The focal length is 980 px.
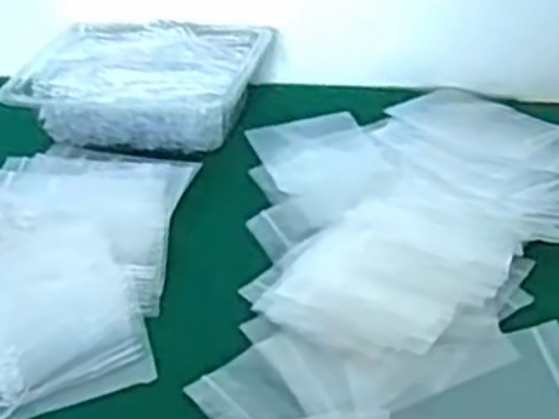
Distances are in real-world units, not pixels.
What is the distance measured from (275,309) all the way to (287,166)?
0.14 metres

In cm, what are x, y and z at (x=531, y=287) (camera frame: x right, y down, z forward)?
(14.6, 4.5, 56.2)

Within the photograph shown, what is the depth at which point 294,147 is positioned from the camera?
2.296 ft

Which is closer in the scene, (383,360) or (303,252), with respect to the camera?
(383,360)

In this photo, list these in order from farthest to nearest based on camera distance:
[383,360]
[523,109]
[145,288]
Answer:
[523,109] → [145,288] → [383,360]

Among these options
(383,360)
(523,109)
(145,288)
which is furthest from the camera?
(523,109)

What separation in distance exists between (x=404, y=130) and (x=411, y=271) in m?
0.17

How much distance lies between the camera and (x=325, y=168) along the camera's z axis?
669 mm

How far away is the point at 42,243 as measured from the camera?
1.970 feet

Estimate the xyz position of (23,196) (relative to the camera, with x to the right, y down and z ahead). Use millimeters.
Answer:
(-164, -8, 646)

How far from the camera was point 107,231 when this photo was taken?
617mm

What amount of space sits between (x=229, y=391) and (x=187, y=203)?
16.9 cm

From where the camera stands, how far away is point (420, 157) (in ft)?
2.18

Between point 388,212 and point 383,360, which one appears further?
point 388,212

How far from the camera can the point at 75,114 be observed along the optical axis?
28.15 inches

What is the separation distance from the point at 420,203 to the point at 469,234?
0.167ft

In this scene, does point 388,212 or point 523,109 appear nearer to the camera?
point 388,212

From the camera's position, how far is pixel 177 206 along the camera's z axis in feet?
2.12

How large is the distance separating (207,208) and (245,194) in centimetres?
2.9

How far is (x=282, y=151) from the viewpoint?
2.287ft

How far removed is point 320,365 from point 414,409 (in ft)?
0.19

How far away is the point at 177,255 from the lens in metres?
0.61

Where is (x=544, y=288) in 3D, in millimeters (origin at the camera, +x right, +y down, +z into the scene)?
(153, 46, 562)
